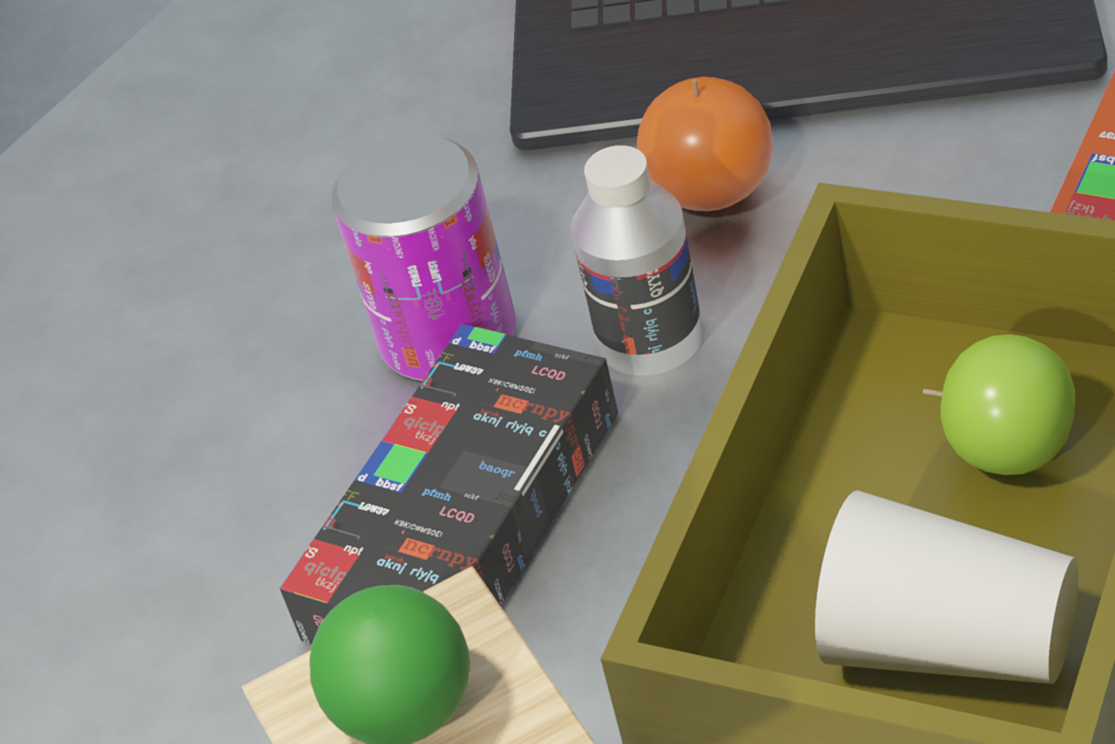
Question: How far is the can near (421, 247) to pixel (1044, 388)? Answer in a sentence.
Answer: The can near (421, 247) and pixel (1044, 388) sit about 0.304 m from each other.

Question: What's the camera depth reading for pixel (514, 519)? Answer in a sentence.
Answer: The estimated depth of pixel (514, 519) from the camera is 1.075 m.

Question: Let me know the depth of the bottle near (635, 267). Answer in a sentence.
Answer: The picture puts the bottle near (635, 267) at a depth of 1.118 m.

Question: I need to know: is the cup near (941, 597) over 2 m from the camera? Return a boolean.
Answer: False

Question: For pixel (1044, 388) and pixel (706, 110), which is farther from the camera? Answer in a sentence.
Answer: Of pixel (1044, 388) and pixel (706, 110), the camera is farther from pixel (706, 110).

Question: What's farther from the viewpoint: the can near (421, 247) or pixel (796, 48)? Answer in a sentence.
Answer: Seen from the camera, of the can near (421, 247) and pixel (796, 48) the further one is pixel (796, 48).

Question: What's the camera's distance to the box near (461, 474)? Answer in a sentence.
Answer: The distance between the lens and the box near (461, 474) is 1.089 m.

